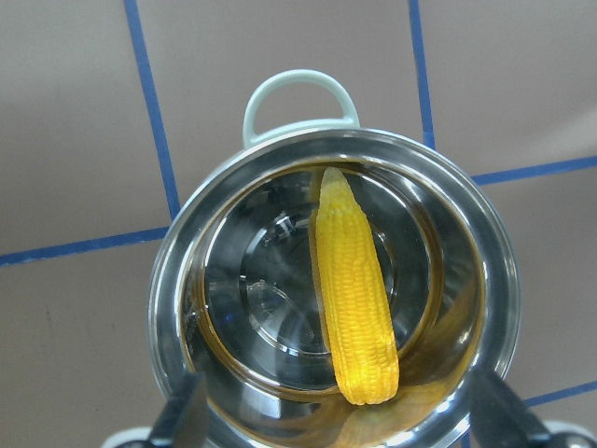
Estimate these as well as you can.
Input: Does the hand's line of travel pass the corn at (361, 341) at a distance of 2 centimetres or less?
Output: no
Input: For this image, determine the depth of the corn. No need to be exact.
Output: Maybe 31 centimetres.
